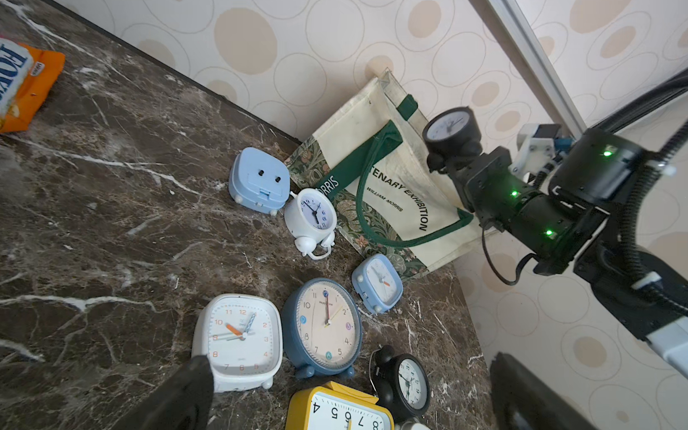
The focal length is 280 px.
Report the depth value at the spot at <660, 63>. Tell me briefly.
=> It's about 0.588 m away.
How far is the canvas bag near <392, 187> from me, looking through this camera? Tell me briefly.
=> 0.454 m from the camera.
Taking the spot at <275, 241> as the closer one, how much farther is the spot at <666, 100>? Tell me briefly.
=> by 0.164 m
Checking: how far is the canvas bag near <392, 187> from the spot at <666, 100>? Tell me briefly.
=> 0.707 m or so.
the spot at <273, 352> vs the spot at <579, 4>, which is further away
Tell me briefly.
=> That would be the spot at <579, 4>.
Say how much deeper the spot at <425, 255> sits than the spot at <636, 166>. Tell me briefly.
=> The spot at <425, 255> is 0.288 m farther back.
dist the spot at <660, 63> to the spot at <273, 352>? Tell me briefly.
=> That's roughly 0.930 m.
